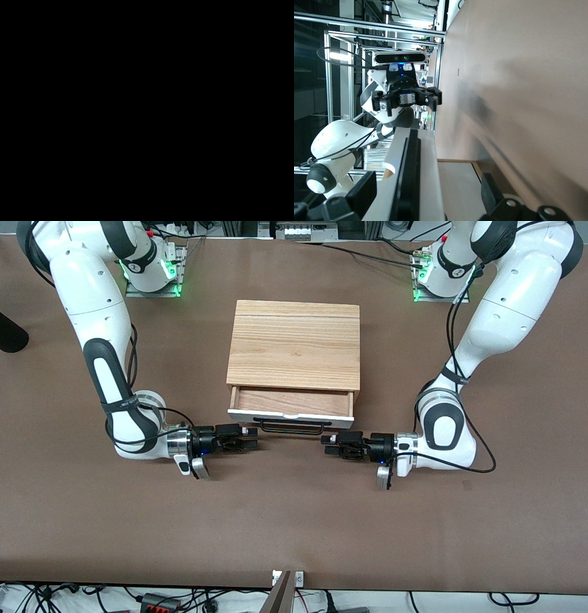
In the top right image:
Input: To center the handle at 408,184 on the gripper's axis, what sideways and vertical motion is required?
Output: 0.026 meters left; 0.023 meters down
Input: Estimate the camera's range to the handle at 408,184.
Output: ~0.194 meters
